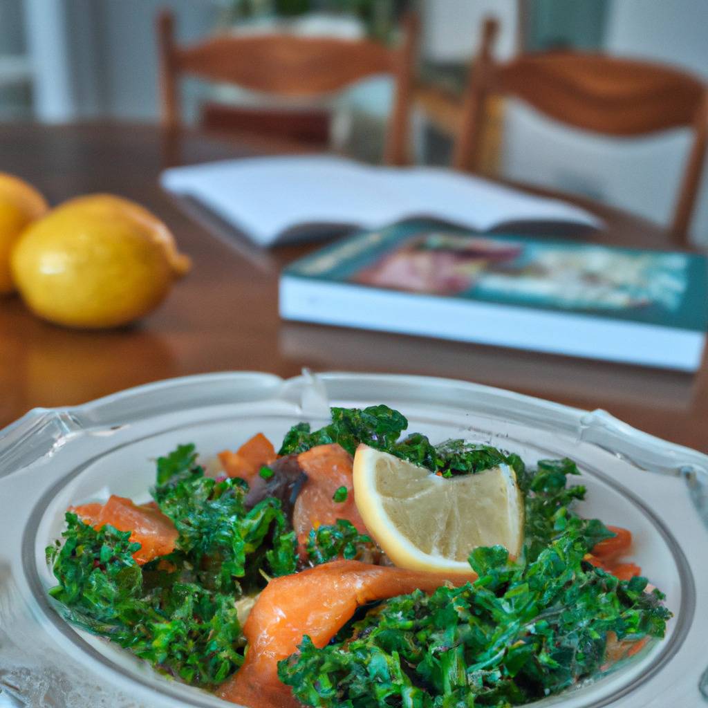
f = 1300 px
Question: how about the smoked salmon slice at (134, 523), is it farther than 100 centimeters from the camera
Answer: no

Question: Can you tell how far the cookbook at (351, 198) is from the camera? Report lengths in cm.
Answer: That's 95.3 centimeters.

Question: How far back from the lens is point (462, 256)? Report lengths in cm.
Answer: It's about 75.4 centimeters away.

